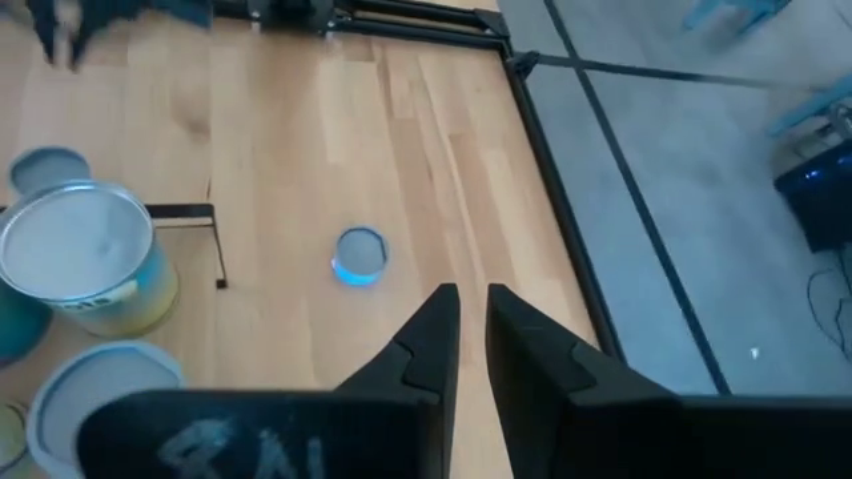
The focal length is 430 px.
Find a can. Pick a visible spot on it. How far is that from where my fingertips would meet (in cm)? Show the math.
Where the fingertips would meet: pixel (468, 312), depth ~ 10.9 cm
Can: pixel (84, 260), depth ~ 21.9 cm
Ahead = object depth - fingertip depth = 21.9 - 10.9 = 11.0 cm
Right of the fingertips ~ -18.6 cm
Down from the fingertips ~ -0.8 cm
Straight-line distance = sqrt(ahead**2 + right**2 + down**2) = sqrt(11.0**2 + (-18.6)**2 + (-0.8)**2) = 21.6 cm
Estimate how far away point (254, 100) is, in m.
0.582
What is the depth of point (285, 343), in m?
0.466
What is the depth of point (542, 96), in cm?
215.6
